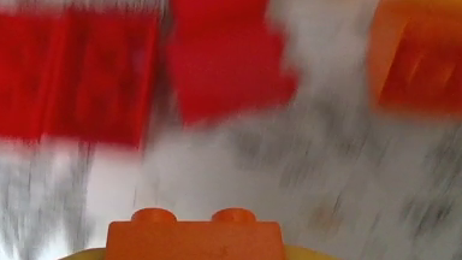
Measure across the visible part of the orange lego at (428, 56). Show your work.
Real size: about 3.7 cm
Endpoints: (413, 114), (442, 6)
Size in the image = sqrt((442 - 413)^2 + (114 - 6)^2) = 112 px
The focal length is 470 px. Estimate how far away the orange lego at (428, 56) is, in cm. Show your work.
Distance from the camera = focal length * real size / size in the image = 470 * 3.7 / 112 = 15.5 cm
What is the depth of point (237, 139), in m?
0.172
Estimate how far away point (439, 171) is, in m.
0.168
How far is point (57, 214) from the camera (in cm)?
16.9
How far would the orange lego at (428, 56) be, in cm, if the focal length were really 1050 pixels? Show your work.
Distance from the camera = focal length * real size / size in the image = 1050 * 3.7 / 112 = 34.7 cm
